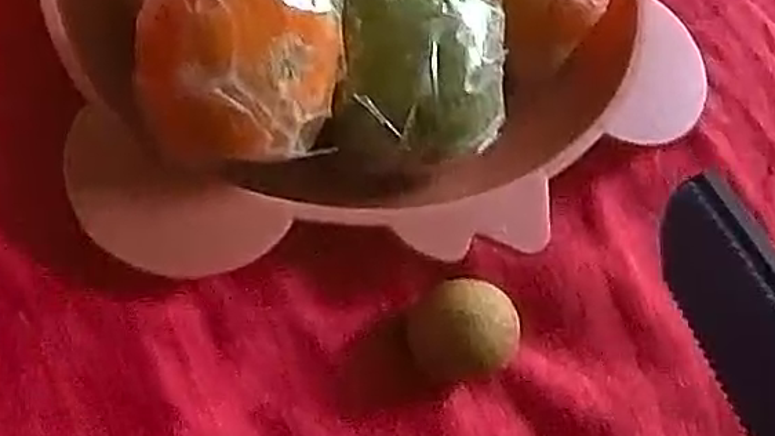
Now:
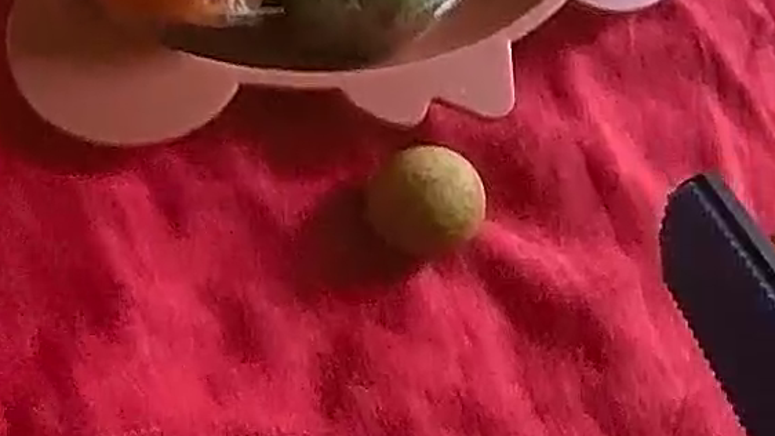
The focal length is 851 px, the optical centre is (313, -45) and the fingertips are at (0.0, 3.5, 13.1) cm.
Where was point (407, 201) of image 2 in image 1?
[448, 334]
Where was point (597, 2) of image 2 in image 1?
[628, 137]
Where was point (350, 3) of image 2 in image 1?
[401, 144]
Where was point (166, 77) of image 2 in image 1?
[220, 211]
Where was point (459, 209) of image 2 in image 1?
[497, 343]
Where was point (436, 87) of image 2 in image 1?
[477, 224]
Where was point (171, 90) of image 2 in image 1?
[225, 223]
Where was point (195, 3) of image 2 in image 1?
[255, 146]
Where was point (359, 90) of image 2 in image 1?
[405, 227]
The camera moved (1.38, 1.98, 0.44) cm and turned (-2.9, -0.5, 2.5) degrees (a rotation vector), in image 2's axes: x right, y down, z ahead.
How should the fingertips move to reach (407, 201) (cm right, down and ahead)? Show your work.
In image 1: (448, 334)
Lens distortion: too large to triangulate
Depth by eye ≈ 15.4 cm
Right of the camera = (x - centre x) · depth / focal length = (407 - 313) · 15.4 / 851 = 1.7 cm
Down from the camera = (y - centre y) · depth / focal length = (201 - (-45)) · 15.4 / 851 = 4.5 cm
From the fingertips = (right, down, depth) - fingertips = (1.7, 4.5, 15.4) - (0.0, 3.5, 13.1) = (1.7, 1.0, 2.3) cm
Is that point where the fingertips would close? no
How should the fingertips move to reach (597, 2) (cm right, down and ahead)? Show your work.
In image 1: (628, 137)
Lens distortion: too large to triangulate
Depth by eye ≈ 18.5 cm
Right of the camera ≈ 6.4 cm
Down from the camera ≈ 1.0 cm
From the fingertips = (right, down, depth) - fingertips = (6.4, 1.0, 18.5) - (0.0, 3.5, 13.1) = (6.4, -2.5, 5.4) cm
Is that point where the fingertips would close? no
